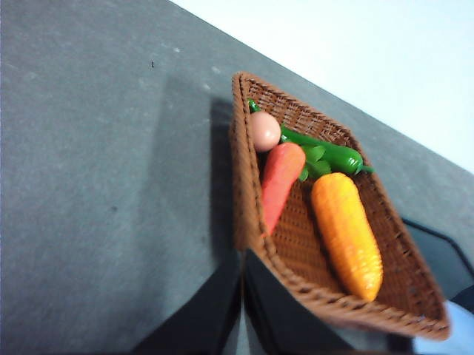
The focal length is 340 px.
Input: How far above or below the gripper's pointing line does the wicker basket located at <417, 296> sit in the in-hand camera?
Output: down: 13.2 cm
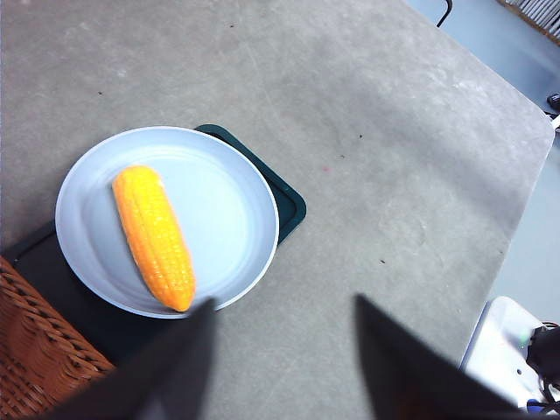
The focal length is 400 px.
Input: How far above or below the gripper's pointing line does the brown wicker basket located at <47, 360> sit in the in-hand camera?
Output: down: 12.4 cm
